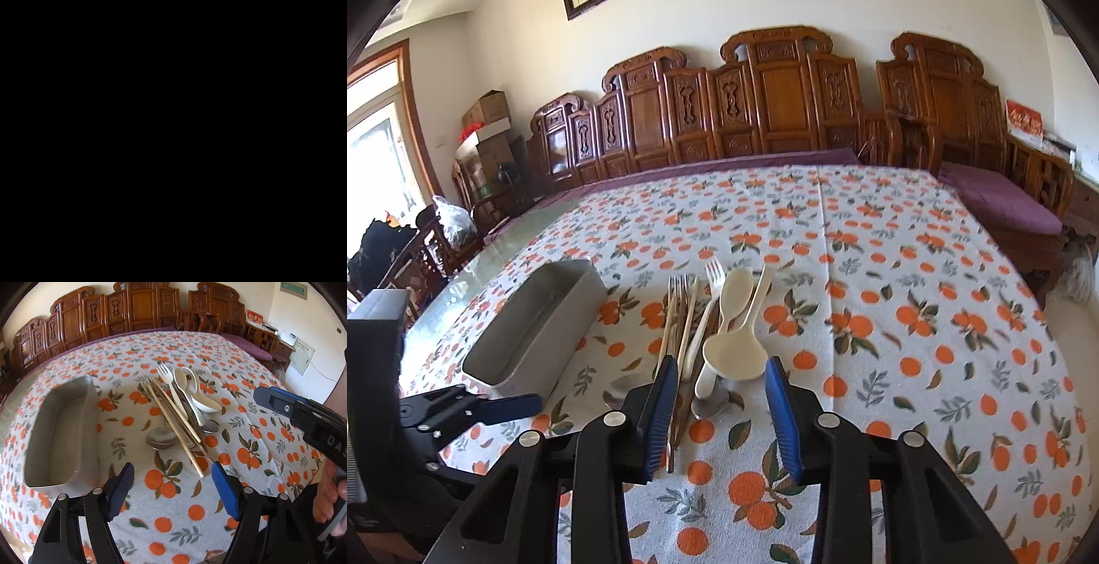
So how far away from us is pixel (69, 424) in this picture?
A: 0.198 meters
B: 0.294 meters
A: 0.198 meters
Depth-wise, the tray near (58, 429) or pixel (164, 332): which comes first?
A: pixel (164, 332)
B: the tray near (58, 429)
B: the tray near (58, 429)
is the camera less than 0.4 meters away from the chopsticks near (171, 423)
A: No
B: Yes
B: Yes
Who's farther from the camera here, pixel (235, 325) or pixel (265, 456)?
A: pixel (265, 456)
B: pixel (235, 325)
B: pixel (235, 325)
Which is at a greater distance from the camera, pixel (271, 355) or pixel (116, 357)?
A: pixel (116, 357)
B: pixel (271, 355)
B: pixel (271, 355)
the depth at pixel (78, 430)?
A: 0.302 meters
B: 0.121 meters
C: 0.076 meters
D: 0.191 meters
D: 0.191 meters
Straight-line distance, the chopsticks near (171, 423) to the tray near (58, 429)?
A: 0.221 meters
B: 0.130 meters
A: 0.221 meters
